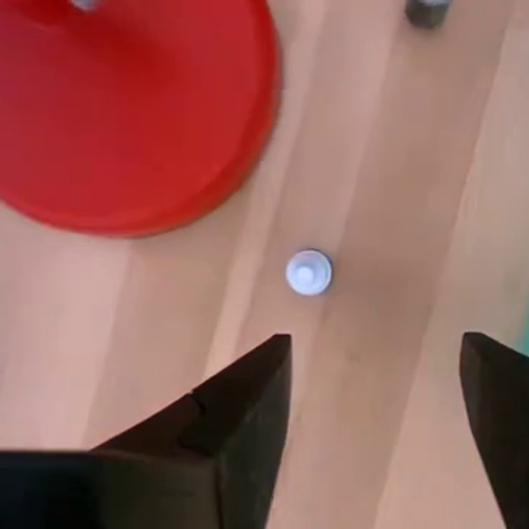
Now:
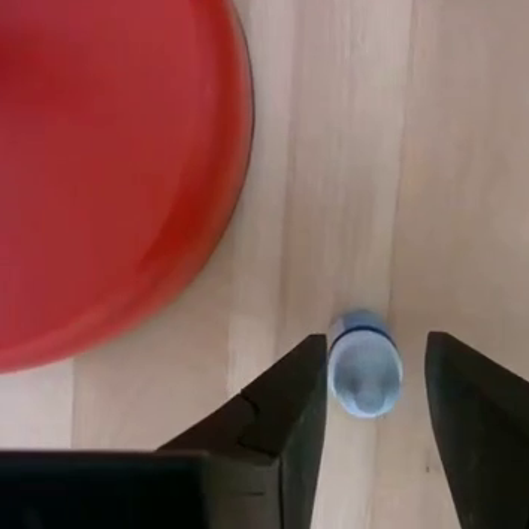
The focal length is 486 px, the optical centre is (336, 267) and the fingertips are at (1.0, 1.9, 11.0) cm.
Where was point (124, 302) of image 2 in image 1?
[171, 209]
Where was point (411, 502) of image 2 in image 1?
[334, 372]
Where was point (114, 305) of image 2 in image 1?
[163, 209]
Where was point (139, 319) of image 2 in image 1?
[183, 218]
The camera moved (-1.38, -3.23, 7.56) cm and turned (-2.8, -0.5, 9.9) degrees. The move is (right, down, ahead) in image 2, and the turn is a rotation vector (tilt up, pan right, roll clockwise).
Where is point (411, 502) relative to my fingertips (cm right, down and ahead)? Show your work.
In image 1: (334, 372)
Lens distortion: small
With the camera's turn undone = (334, 372) rotated by (2.8, 0.5, -9.9) degrees = (354, 346)
Shift in y = 346 - 502 = -156 px
Pixels from centre = 346 - 267 = 79 px
Depth = (focal length * move down - pixels from centre * move ahead) / shift = (486 * (-3.23) - 79 * 7.56) / (-156) = (-1569.78 - 597.24) / (-156) = -2167.02 / (-156) = 13.9 cm
Right of the camera = (x - centre x) * depth / focal length = (411 - 336) * 13.9 / 486 = 2.1 cm
Down from the camera = (y - centre y) * depth / focal length = (502 - 267) * 13.9 / 486 = 6.7 cm
Offset = (right, down, depth) - fingertips = (2.1, 6.7, 13.9) - (1.0, 1.9, 11.0) = (1.1, 4.8, 2.9) cm
Between the fingers? no
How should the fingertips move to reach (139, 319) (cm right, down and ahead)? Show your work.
In image 1: (183, 218)
Lens distortion: small
With the camera's turn undone = (183, 218) rotated by (2.8, 0.5, -9.9) degrees = (179, 221)
Shift in y = 221 - 319 = -98 px
Pixels from centre = 221 - 267 = -46 px
Depth = (focal length * move down - pixels from centre * move ahead) / shift = (486 * (-3.23) - (-46) * 7.56) / (-98) = (-1569.78 - (-347.76)) / (-98) = -1222.02 / (-98) = 12.5 cm
Right of the camera = (x - centre x) * depth / focal length = (139 - 336) * 12.5 / 486 = -5.1 cm
Down from the camera = (y - centre y) * depth / focal length = (319 - 267) * 12.5 / 486 = 1.3 cm
Offset = (right, down, depth) - fingertips = (-5.1, 1.3, 12.5) - (1.0, 1.9, 11.0) = (-6.1, -0.6, 1.5) cm
Between the fingers? no
